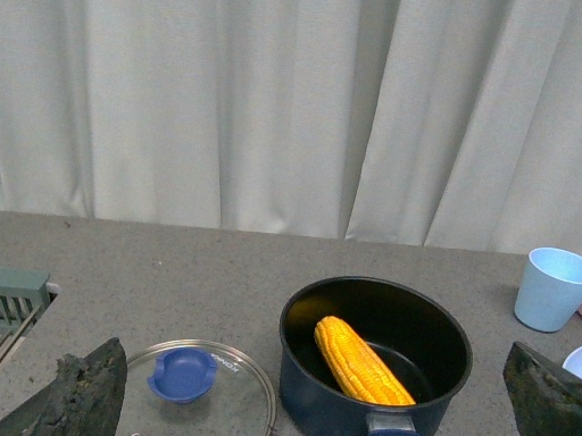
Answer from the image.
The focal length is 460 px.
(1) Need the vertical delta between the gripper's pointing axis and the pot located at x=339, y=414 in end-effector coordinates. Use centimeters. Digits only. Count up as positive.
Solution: -21.0
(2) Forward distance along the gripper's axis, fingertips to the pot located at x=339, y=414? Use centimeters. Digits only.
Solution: 17.6
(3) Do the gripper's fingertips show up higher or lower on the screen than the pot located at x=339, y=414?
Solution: higher
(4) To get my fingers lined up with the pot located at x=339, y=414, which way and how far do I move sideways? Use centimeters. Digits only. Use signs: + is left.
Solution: -4.5
